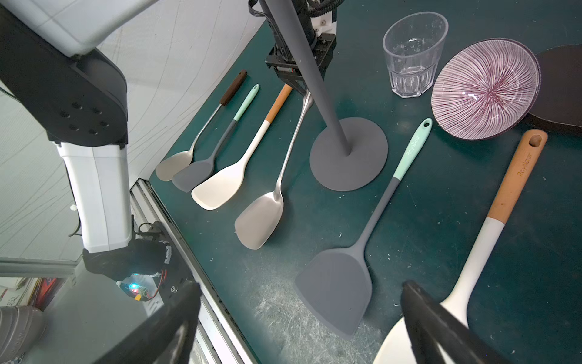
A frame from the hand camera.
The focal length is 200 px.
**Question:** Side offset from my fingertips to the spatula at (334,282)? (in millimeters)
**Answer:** I'd say 48 millimeters to the right.

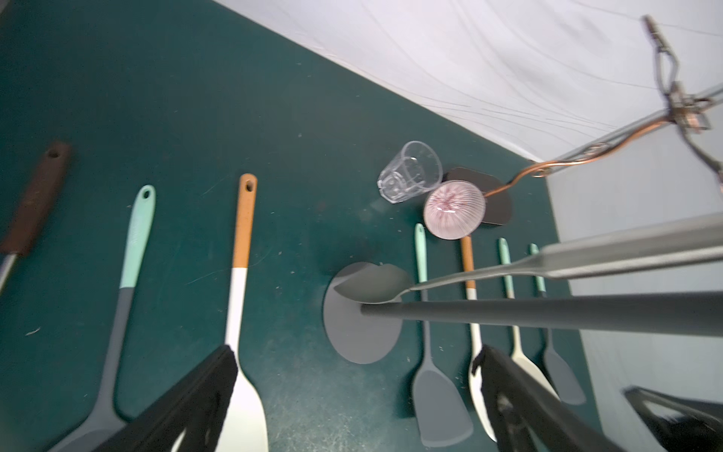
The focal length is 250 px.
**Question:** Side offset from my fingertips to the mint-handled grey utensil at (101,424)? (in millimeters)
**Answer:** I'd say 242 millimeters to the left.

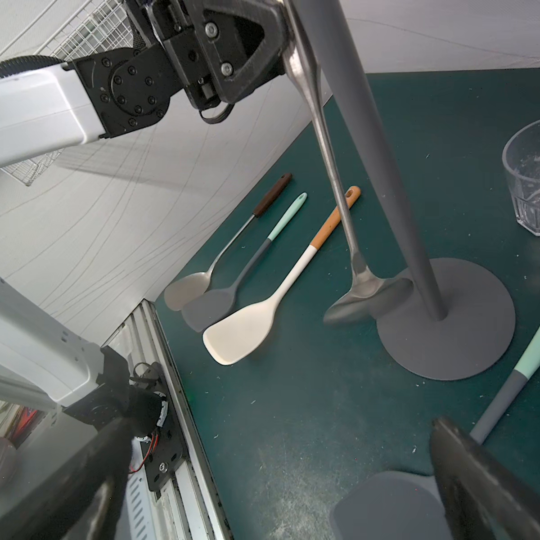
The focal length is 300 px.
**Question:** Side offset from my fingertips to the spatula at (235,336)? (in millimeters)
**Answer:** I'd say 69 millimeters to the left.

